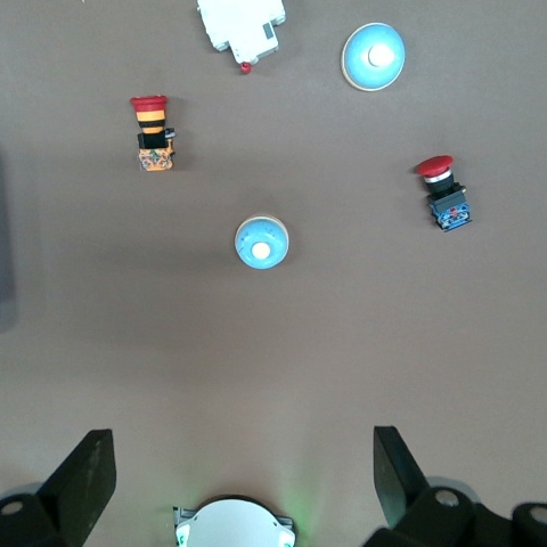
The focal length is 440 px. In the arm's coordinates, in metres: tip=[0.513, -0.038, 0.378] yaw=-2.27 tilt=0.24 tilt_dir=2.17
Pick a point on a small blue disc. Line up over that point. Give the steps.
Small blue disc: pixel (261, 239)
Going straight down, the gripper lands at: (281, 217)
Offset right in the image ≈ -0.021 m
Offset up in the image ≈ -0.017 m
Image right, in the arm's axes = (cos(yaw), sin(yaw)) = (cos(-2.27), sin(-2.27)) = (-0.644, -0.765)
Image up, in the arm's axes = (-sin(yaw), cos(yaw)) = (0.765, -0.644)
Move = offset right × image right + offset up × image up = -0.021 × (-0.644, -0.765) + (-0.017) × (0.765, -0.644) = (0.001, 0.027) m
Target = tip + move = (0.513, -0.038) + (0.001, 0.027) = (0.514, -0.011) m
Length of the move = √(0.001² + 0.027²) = 0.027 m
Already lined up (within 0.02 m)? 0.027 ≥ 0.02, so no
